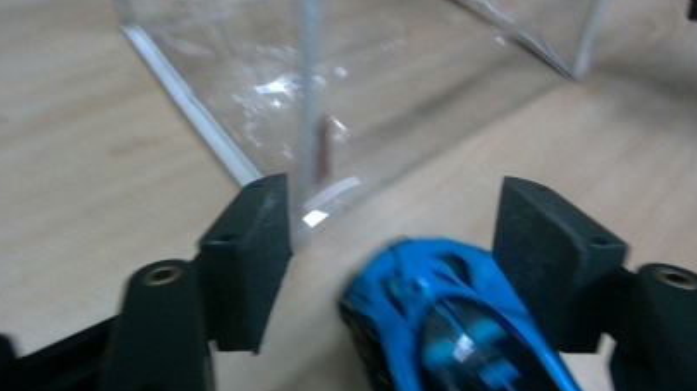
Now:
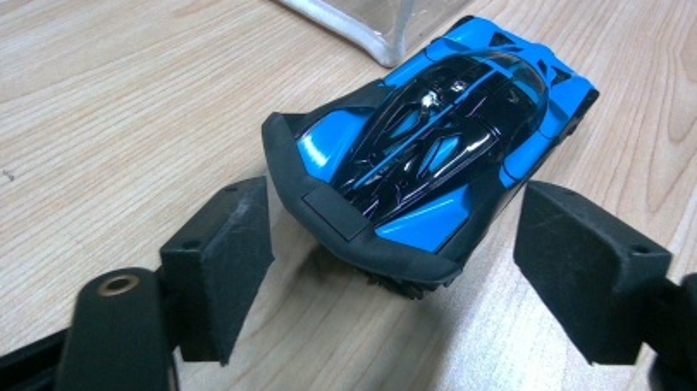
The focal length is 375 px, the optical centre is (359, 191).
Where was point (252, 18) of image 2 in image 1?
[183, 166]
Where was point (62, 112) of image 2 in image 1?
out of view
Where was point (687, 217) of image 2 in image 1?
out of view
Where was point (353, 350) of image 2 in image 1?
out of view
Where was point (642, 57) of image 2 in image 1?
hidden
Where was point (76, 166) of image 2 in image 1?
out of view
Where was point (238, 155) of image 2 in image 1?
hidden
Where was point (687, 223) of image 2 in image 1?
out of view
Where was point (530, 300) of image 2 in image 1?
out of view
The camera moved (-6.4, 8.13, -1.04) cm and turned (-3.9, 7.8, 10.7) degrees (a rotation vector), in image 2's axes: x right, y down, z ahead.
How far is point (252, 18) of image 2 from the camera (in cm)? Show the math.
Match in image 1: (183, 166)
Lens distortion: small
Without the rotation = (183, 166) rotated by (3.9, -7.8, -10.7) degrees = (111, 178)
Disparity in y = 178 - 18 = 160 px
Pixels from centre = 178 - 191 = -13 px
Depth = (focal length * move down - pixels from centre * move ahead) / disparity = (375 * 8.13 - (-13) * (-1.04)) / 160 = (3048.75 - 13.52) / 160 = 3035.23 / 160 = 19.0 cm
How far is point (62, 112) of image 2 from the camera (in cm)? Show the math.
Match in image 1: out of view, so can't triangulate
Estimated depth ≈ 14.3 cm
